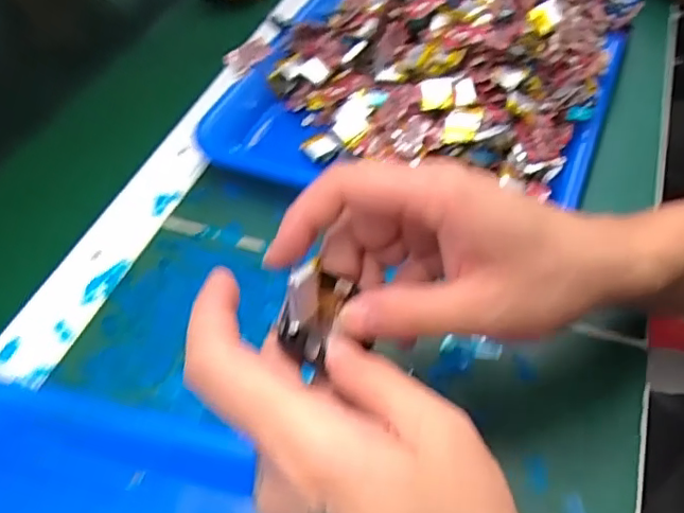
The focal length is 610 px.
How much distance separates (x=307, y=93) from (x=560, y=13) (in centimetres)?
19.0

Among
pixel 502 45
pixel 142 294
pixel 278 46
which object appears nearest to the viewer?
pixel 142 294

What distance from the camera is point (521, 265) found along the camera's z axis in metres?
0.228

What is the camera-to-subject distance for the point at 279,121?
1.446 feet

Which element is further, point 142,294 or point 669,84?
point 669,84

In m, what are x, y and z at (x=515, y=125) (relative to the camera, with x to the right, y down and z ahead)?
(0.110, -0.083, 0.376)

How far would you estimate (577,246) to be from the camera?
0.763 ft

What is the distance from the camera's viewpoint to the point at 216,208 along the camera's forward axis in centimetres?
41.4

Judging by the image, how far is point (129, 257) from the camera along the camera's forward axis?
0.383m

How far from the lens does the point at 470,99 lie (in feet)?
1.286

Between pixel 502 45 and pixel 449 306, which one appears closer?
pixel 449 306

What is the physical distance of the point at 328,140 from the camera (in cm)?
41.3

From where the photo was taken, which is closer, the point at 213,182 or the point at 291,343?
the point at 291,343

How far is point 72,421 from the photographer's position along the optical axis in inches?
11.69

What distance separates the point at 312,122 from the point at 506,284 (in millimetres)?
253

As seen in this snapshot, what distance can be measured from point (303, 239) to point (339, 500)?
0.347 ft

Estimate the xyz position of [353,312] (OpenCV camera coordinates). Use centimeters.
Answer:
(0.5, 2.2, 24.3)

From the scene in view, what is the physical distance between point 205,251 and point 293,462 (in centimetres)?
22.4

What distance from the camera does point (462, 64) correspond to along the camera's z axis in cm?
40.1

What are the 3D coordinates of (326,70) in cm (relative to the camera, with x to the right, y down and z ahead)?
(-1.1, -13.7, 45.1)

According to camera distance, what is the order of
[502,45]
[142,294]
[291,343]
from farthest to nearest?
[502,45]
[142,294]
[291,343]

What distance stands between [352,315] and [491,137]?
0.180 m

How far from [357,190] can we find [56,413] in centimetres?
18.1
